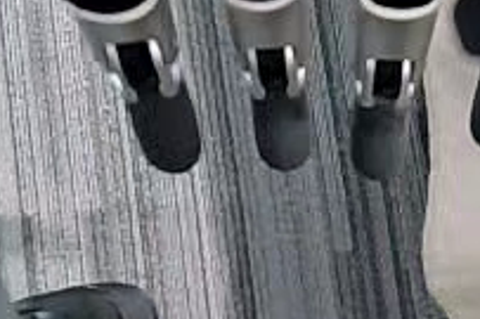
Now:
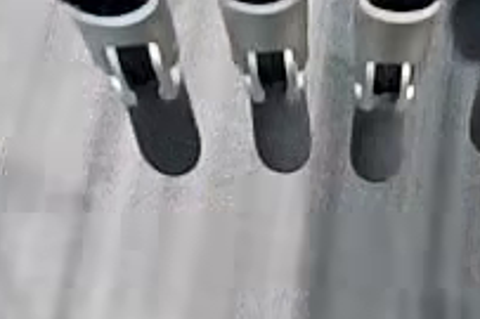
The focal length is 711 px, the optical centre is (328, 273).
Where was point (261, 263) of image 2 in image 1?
hidden
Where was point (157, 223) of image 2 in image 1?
[52, 108]
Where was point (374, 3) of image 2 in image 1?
on the gripper
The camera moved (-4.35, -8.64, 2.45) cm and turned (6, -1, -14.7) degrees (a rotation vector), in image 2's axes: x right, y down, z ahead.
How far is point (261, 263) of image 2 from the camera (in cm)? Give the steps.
Same point in image 1: hidden, so can't triangulate
Depth ≈ 60.8 cm
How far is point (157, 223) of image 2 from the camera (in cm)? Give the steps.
Same point in image 1: (52, 108)
Lens distortion: small
Corrected for the turn = (52, 108) rotated by (-6, 1, 14.7) degrees = (112, 124)
Disparity in y = 124 - 223 = -99 px
Pixels from centre = 124 - 273 = -149 px
Depth = (focal length · move down - pixels from centre · move ahead) / disparity = (711 · (-8.64) - (-149) · 2.45) / (-99) = (-6143.04 - (-365.05)) / (-99) = -5777.99 / (-99) = 58.4 cm
